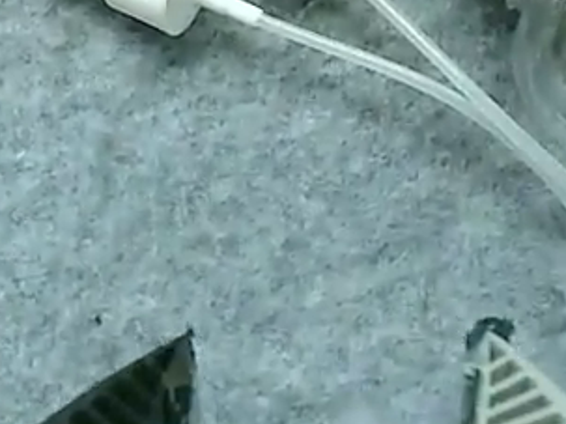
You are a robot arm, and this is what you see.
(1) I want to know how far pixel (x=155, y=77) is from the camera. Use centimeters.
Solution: ~19.5 centimeters
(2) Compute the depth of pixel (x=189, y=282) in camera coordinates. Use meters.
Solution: ~0.188 meters
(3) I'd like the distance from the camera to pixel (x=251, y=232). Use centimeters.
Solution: ~18.8 centimeters
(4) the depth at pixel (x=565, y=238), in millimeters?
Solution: ~183 millimeters
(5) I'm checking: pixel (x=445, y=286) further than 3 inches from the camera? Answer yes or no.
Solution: Yes
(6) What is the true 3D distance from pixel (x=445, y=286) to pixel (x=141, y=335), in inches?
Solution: ~2.7 inches
